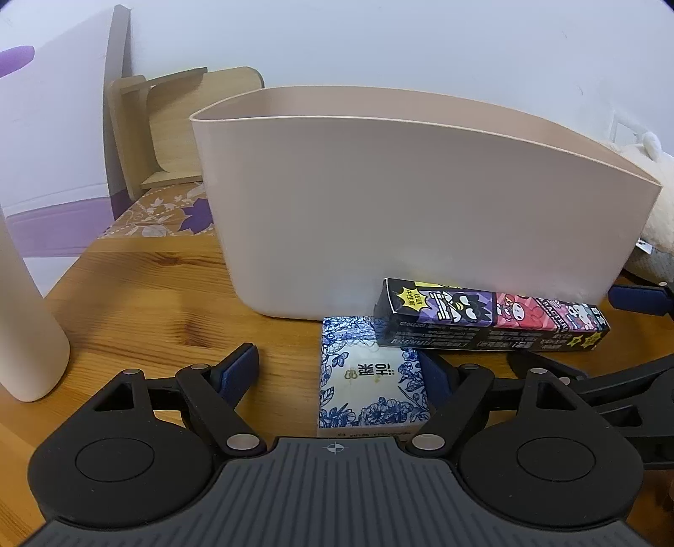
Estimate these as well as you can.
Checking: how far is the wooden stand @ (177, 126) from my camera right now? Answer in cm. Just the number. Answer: 35.4
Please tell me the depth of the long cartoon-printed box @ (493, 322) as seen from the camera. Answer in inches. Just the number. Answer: 5.3
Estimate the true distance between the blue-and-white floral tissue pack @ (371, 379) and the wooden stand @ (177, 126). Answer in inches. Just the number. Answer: 15.9
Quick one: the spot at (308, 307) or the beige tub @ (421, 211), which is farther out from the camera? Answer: spot at (308, 307)
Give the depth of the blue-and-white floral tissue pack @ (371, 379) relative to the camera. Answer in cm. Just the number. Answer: 12.5
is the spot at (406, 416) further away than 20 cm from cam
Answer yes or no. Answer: no
